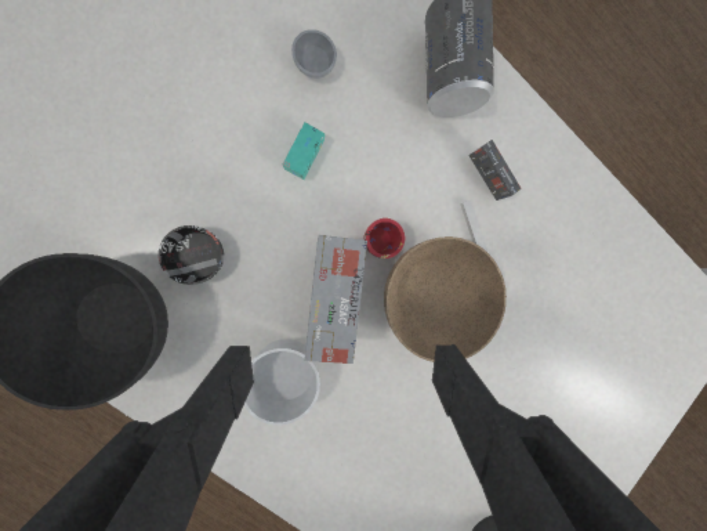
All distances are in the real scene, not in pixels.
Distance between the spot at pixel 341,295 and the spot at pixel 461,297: 191 mm
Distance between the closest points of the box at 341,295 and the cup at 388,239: 7 mm
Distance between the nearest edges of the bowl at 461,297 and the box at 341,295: 34 mm
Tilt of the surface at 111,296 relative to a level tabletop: 0 deg
